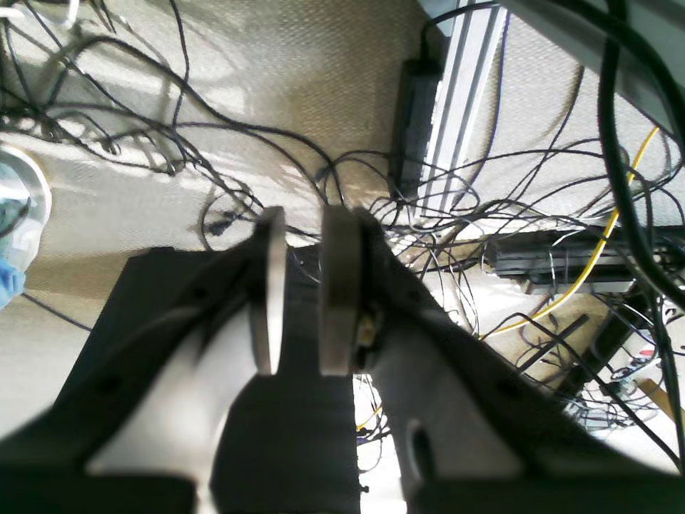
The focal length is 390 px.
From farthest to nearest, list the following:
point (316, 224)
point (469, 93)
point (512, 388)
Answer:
point (316, 224) → point (469, 93) → point (512, 388)

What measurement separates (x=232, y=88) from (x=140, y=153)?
0.200 meters

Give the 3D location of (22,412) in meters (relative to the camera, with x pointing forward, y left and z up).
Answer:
(1.092, 0.979, -0.478)

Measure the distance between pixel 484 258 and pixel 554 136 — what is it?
0.836 feet

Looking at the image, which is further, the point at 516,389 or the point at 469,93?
the point at 469,93

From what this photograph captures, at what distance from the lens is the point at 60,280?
0.791 meters

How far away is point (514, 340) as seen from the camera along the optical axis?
3.297ft

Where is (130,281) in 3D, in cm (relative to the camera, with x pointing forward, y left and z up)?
(66.8, 38.3, -4.5)

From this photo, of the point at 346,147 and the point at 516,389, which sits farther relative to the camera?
the point at 346,147

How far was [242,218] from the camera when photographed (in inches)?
28.20

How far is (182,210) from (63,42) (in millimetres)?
301

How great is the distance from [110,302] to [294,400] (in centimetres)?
35.8

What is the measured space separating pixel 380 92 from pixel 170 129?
0.332 meters

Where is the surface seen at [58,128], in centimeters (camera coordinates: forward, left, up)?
(58.1, 45.4, 20.6)

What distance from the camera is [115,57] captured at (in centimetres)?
52.3

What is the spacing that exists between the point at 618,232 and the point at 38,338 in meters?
1.296

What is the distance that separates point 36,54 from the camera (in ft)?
1.673

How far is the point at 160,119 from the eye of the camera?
58.7 centimetres

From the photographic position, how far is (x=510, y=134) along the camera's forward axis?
642 millimetres

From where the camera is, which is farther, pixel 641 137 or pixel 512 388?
pixel 641 137

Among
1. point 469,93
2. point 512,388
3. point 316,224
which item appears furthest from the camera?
point 316,224

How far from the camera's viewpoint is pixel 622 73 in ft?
0.690

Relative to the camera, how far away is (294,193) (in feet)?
2.255
